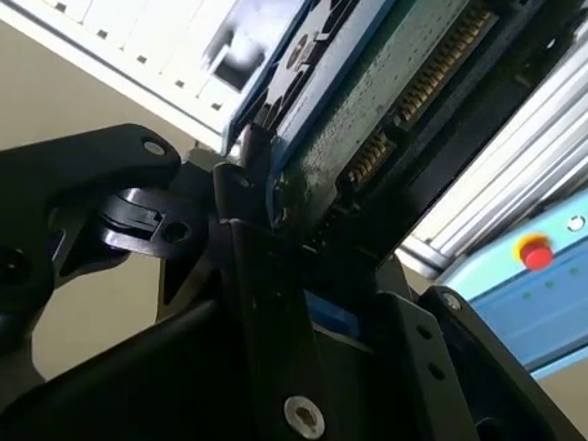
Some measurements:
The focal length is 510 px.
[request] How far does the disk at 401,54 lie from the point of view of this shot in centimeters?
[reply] About 10.5 centimeters.
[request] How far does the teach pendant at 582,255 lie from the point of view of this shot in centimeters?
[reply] About 56.3 centimeters.
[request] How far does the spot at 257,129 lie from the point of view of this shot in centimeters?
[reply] About 15.1 centimeters.
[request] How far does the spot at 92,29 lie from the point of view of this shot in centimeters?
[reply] About 45.3 centimeters.
